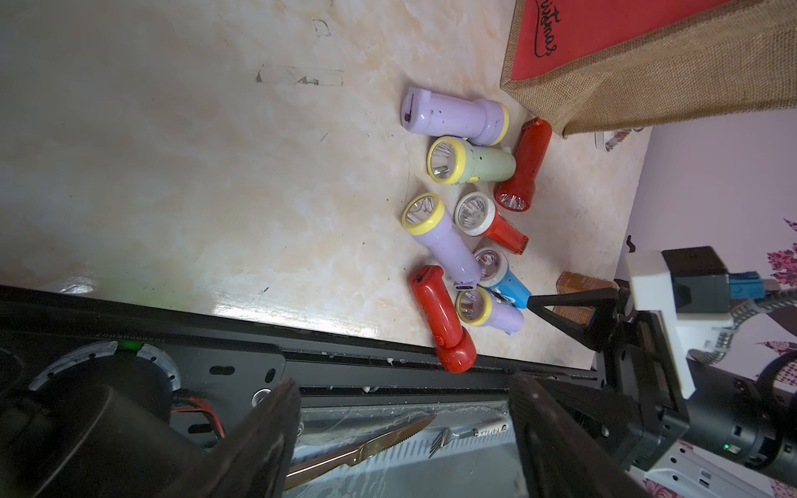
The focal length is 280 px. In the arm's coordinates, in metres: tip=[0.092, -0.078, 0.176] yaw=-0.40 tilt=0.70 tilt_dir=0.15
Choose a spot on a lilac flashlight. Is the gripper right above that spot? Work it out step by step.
Lilac flashlight: at (436, 115)
Going straight down, the gripper lands at: (284, 282)
Error right in the image ≈ 0.133 m
Error up in the image ≈ 0.138 m
Image right, in the arm's axes = (cos(yaw), sin(yaw)) = (cos(-0.40), sin(-0.40)) = (0.921, -0.389)
Image up, in the arm's axes = (-sin(yaw), cos(yaw)) = (0.389, 0.921)
Move = error right × image right + error up × image up = 0.133 × (0.921, -0.389) + 0.138 × (0.389, 0.921) = (0.176, 0.075) m
Target = tip + move = (0.092, -0.078) + (0.176, 0.075) = (0.268, -0.003) m
Length of the move = √(0.176² + 0.075²) = 0.191 m
Lined up (within 0.02 m)? 0.191 ≥ 0.02, so no
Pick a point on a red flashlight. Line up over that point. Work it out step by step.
Red flashlight: at (513, 191)
Going straight down, the gripper lands at: (284, 282)
Error right in the image ≈ 0.270 m
Error up in the image ≈ 0.074 m
Image right, in the arm's axes = (cos(yaw), sin(yaw)) = (cos(-0.40), sin(-0.40)) = (0.921, -0.389)
Image up, in the arm's axes = (-sin(yaw), cos(yaw)) = (0.389, 0.921)
Move = error right × image right + error up × image up = 0.270 × (0.921, -0.389) + 0.074 × (0.389, 0.921) = (0.277, -0.037) m
Target = tip + move = (0.092, -0.078) + (0.277, -0.037) = (0.369, -0.115) m
Length of the move = √(0.277² + (-0.037)²) = 0.279 m
Already lined up (within 0.02 m)? 0.279 ≥ 0.02, so no
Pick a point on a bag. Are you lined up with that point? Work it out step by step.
Bag: at (574, 44)
Going straight down, the gripper lands at: (284, 282)
Error right in the image ≈ 0.292 m
Error up in the image ≈ 0.221 m
Image right, in the arm's axes = (cos(yaw), sin(yaw)) = (cos(-0.40), sin(-0.40)) = (0.921, -0.389)
Image up, in the arm's axes = (-sin(yaw), cos(yaw)) = (0.389, 0.921)
Move = error right × image right + error up × image up = 0.292 × (0.921, -0.389) + 0.221 × (0.389, 0.921) = (0.355, 0.090) m
Target = tip + move = (0.092, -0.078) + (0.355, 0.090) = (0.447, 0.012) m
Length of the move = √(0.355² + 0.090²) = 0.366 m
Lined up (within 0.02 m)? 0.366 ≥ 0.02, so no
